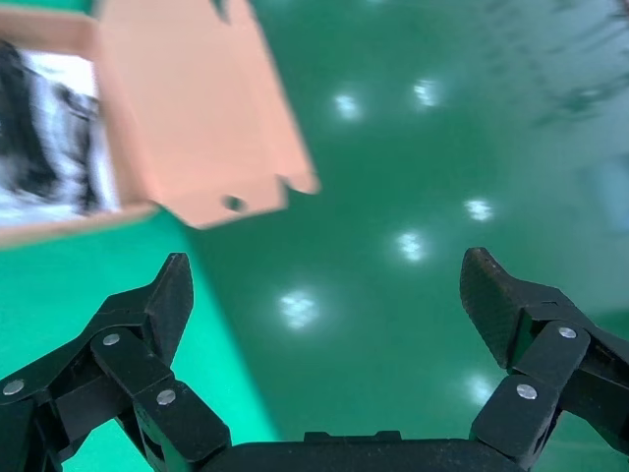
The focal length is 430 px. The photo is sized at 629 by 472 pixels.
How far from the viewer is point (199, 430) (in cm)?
7.3

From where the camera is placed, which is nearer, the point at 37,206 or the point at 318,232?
the point at 37,206

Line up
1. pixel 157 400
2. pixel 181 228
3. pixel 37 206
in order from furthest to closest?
pixel 181 228 > pixel 37 206 > pixel 157 400

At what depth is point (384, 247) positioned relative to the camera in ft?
2.58

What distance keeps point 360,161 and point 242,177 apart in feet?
1.13

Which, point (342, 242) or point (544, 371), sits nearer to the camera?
point (544, 371)

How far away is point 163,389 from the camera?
82 mm

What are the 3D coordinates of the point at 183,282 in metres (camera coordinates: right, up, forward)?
(-0.042, -0.015, 0.135)

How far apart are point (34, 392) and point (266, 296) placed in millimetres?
510

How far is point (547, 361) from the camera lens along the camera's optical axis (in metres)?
0.09

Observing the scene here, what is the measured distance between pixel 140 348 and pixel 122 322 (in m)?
0.01

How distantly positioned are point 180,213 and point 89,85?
20.1cm

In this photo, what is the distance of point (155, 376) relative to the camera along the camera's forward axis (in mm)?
86

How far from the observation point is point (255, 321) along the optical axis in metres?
0.57

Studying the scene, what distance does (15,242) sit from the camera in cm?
41.5

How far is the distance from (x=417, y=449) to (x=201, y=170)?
1.576 ft

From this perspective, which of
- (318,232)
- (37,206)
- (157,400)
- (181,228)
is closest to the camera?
(157,400)

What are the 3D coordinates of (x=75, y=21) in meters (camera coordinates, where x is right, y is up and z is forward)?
(-0.266, 0.239, 0.465)

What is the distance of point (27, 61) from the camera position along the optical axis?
1.551ft

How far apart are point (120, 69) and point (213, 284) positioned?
0.28 meters

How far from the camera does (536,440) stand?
2.83 inches

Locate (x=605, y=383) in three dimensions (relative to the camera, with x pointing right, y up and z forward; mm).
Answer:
(64, -33, 96)

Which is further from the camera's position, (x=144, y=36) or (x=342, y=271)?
(x=342, y=271)
